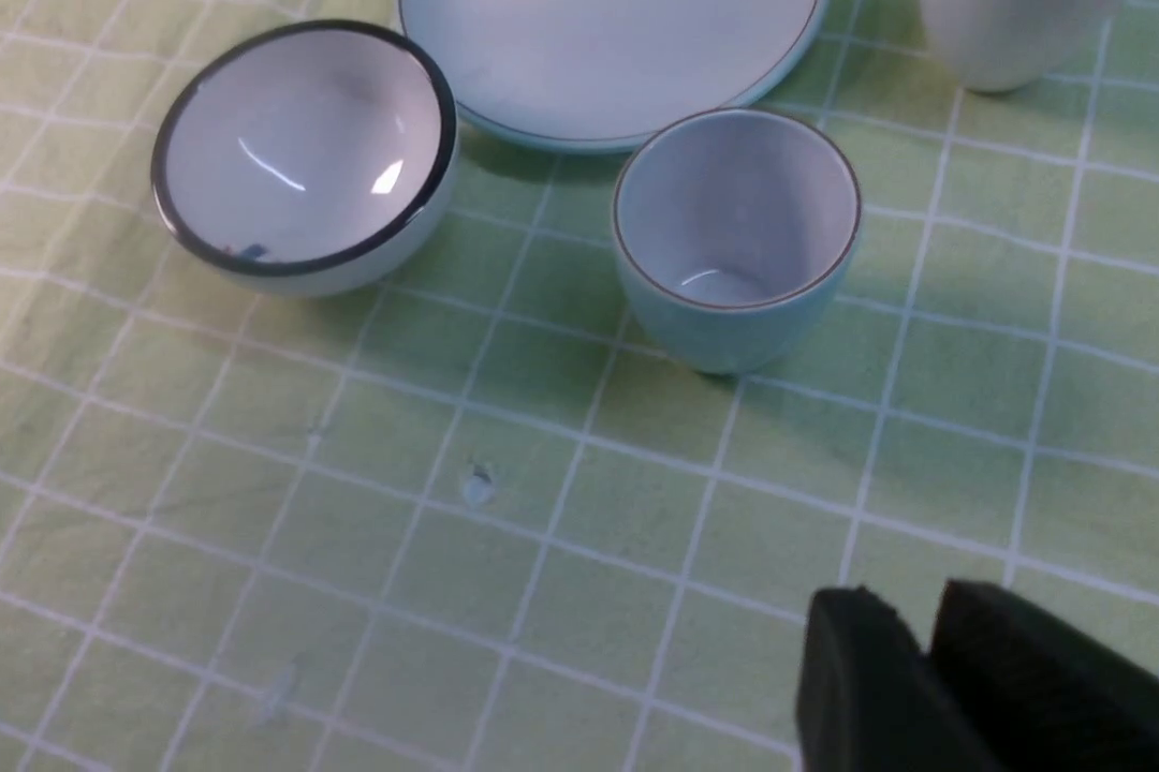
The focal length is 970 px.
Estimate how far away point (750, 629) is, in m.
0.315
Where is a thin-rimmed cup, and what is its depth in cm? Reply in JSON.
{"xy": [738, 237], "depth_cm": 34.9}
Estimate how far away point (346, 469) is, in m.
0.357
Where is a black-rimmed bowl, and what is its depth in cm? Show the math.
Position in the image: (303, 161)
Edges: (152, 158), (456, 158)
Apparent span = 456 - 152 = 304 px
Actual span ≈ 11.4 cm
Distance from the camera = focal length × actual span / apparent span = 970 × 11.4 / 304 = 36.4 cm
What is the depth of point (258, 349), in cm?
38.2
